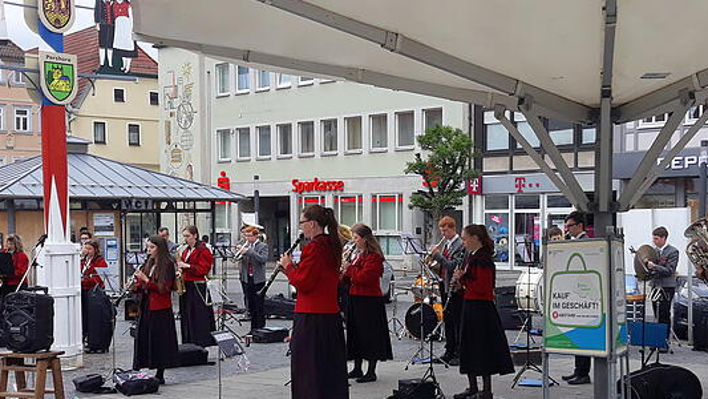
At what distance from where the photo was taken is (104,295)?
14.3 m

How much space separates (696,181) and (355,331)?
21.4 meters

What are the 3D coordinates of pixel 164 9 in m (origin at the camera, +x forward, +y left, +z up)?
(7.66, 1.52, 1.52)

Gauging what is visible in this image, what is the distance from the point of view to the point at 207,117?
48242 mm

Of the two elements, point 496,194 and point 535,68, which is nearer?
point 535,68

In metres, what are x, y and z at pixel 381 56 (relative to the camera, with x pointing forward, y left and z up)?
(8.60, -0.26, 1.31)

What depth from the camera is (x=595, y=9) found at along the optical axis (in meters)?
6.59

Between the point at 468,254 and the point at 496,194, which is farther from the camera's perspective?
the point at 496,194

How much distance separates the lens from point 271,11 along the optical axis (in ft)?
24.7

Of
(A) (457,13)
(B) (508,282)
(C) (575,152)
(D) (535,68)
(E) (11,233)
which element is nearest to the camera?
(A) (457,13)

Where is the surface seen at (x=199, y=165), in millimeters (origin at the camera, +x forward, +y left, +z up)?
(49062, 7976, 1744)

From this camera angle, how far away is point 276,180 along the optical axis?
44.6 metres

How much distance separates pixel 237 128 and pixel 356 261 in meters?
36.2

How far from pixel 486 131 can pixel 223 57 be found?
91.7 ft

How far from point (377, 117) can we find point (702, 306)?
2722cm

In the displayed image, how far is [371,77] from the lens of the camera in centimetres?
927

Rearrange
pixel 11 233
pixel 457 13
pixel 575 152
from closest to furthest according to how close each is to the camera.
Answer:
pixel 457 13 < pixel 11 233 < pixel 575 152

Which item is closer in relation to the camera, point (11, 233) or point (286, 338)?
point (286, 338)

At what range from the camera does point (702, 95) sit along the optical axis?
8.52 metres

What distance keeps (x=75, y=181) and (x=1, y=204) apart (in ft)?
4.91

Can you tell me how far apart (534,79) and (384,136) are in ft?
103

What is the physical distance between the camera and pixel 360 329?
10.8 m

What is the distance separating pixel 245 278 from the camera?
58.1 feet
